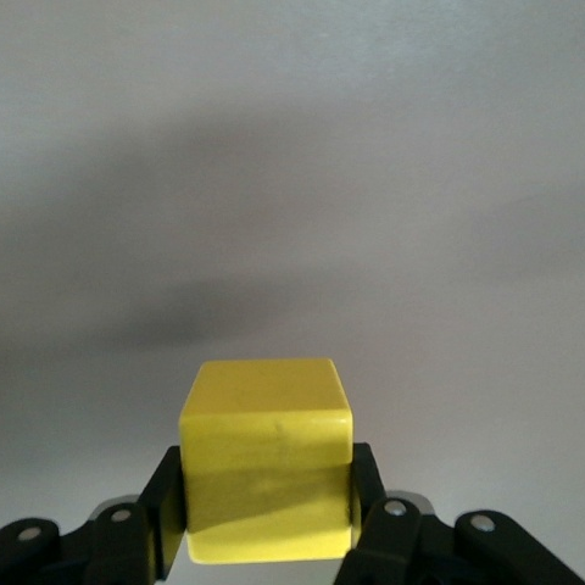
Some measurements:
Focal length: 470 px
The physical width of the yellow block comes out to 4.8 centimeters.
